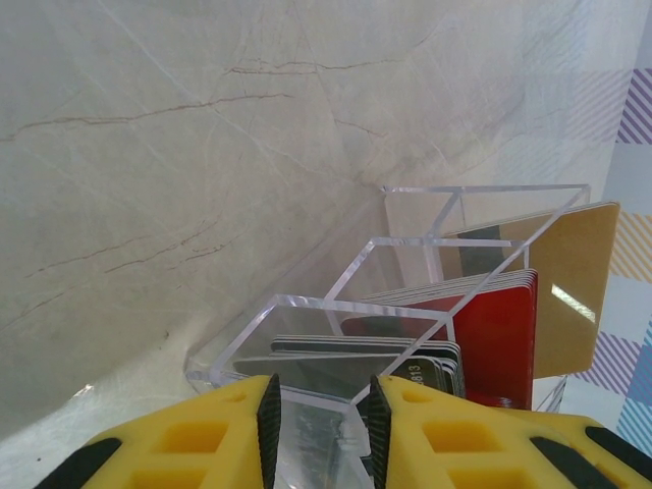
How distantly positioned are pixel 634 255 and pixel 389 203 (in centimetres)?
53.8

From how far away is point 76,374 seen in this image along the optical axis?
0.089 m

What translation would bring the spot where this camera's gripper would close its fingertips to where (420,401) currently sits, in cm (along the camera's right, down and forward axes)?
(1.8, -0.6, -1.8)

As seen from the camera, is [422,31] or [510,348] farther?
[422,31]

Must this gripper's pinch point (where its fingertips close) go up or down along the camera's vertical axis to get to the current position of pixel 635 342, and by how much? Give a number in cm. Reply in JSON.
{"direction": "down", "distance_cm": 10.0}

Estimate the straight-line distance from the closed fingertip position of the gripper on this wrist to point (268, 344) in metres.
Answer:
0.038

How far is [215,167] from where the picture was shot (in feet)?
0.333

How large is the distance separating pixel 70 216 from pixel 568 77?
32.9cm

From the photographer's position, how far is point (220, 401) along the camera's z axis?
75 mm

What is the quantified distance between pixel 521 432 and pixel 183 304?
0.264ft

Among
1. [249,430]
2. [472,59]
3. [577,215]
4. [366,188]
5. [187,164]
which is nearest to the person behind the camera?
[249,430]

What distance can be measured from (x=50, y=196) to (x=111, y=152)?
0.048ft

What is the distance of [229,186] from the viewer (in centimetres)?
10.6

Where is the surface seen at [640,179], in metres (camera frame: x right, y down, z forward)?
(0.410, -0.084, 0.506)

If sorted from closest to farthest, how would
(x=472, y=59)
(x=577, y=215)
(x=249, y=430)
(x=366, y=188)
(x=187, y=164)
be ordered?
1. (x=249, y=430)
2. (x=187, y=164)
3. (x=577, y=215)
4. (x=366, y=188)
5. (x=472, y=59)

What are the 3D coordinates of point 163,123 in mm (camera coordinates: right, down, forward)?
(-35, -27, 90)

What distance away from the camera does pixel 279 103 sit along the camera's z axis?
0.364ft

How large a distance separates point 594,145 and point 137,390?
447mm

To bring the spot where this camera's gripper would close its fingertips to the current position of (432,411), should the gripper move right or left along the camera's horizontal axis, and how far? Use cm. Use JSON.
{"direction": "right", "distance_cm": 1.9}

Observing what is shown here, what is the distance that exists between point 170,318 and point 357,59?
0.097 meters

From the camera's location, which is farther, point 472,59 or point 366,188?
point 472,59

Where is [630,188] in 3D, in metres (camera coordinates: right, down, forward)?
(0.404, -0.074, 0.516)

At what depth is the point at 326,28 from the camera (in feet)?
0.381

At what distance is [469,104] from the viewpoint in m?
0.188

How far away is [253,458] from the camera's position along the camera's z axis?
0.209 feet

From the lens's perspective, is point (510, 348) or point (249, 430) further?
point (510, 348)

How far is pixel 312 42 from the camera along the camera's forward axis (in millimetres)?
114
